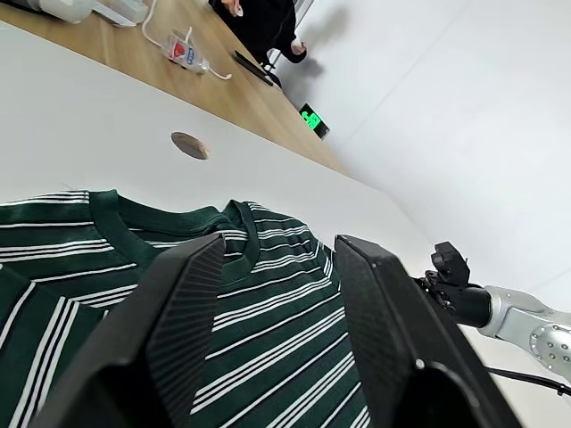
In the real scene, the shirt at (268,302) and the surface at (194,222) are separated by 10.0 centimetres, point to point.
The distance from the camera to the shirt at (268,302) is 24.2 centimetres.
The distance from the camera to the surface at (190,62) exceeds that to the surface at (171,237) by 29.3 centimetres.
